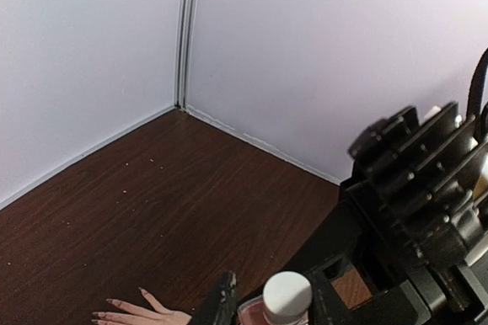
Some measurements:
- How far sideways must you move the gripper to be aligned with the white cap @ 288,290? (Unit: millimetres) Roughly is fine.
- 5 mm right
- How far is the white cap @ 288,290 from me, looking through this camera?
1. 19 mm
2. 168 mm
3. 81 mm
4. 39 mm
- 3. 81 mm
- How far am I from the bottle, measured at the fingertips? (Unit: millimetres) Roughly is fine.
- 16 mm
